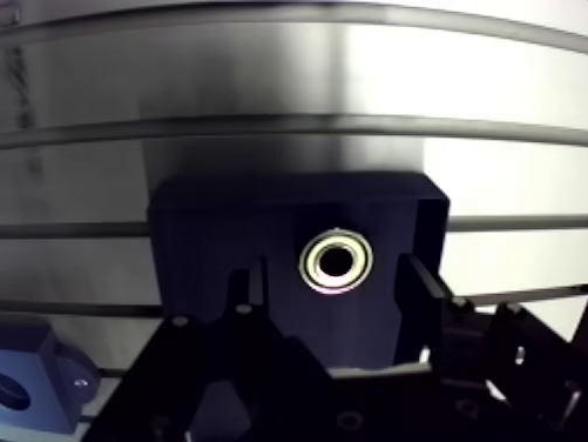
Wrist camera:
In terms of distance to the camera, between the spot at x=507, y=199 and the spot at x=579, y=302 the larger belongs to the spot at x=579, y=302.
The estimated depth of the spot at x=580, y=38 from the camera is 18.8 cm.
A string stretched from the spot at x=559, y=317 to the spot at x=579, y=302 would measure 1.8 cm.
